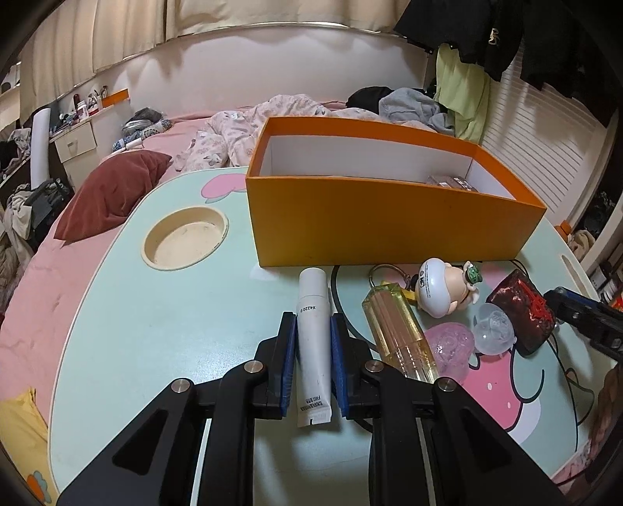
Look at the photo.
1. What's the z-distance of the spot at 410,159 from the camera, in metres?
0.232 m
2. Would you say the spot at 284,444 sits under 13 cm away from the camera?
yep
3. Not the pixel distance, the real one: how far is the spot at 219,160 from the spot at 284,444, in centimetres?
73.3 cm
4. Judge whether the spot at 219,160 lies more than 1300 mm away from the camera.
nope
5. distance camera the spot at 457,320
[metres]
0.134 m
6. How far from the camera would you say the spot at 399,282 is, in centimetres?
15.6 cm
